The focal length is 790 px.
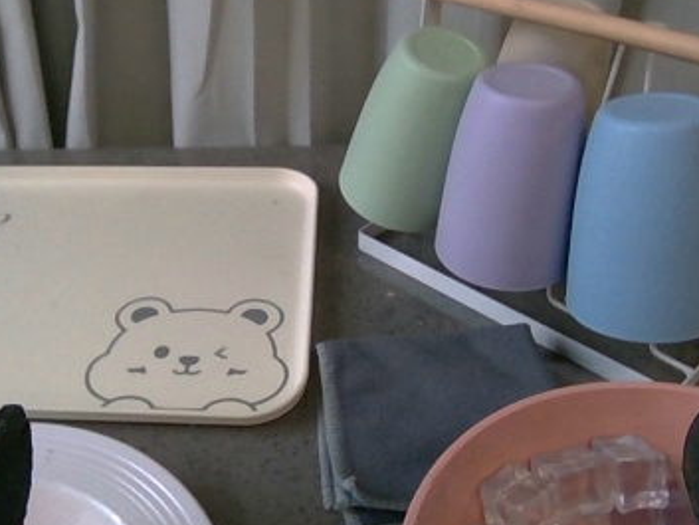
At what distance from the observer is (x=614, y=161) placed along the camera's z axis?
0.36 metres

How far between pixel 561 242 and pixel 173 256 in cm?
26.5

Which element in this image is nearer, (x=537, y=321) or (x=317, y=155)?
(x=537, y=321)

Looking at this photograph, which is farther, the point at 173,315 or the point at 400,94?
the point at 173,315

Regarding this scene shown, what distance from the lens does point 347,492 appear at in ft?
1.20

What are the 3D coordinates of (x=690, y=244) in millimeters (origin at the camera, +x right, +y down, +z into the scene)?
(153, -8, 365)

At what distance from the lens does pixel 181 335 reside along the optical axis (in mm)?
471

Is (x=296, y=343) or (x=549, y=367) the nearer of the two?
(x=549, y=367)

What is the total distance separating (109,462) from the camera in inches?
14.34

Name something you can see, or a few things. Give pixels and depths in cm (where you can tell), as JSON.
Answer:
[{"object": "rack", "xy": [632, 26]}, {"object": "folded grey cloth", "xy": [422, 393], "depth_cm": 41.7}]

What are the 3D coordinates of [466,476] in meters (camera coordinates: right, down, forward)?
(0.041, 0.076, 0.286)

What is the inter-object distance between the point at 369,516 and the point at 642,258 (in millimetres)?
172

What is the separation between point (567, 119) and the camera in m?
0.38

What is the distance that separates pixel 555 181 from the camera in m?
0.39

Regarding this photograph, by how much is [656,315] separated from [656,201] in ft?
0.18

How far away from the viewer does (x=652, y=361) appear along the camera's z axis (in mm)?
456

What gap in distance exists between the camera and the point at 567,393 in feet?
0.98

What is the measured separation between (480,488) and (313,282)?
0.25m
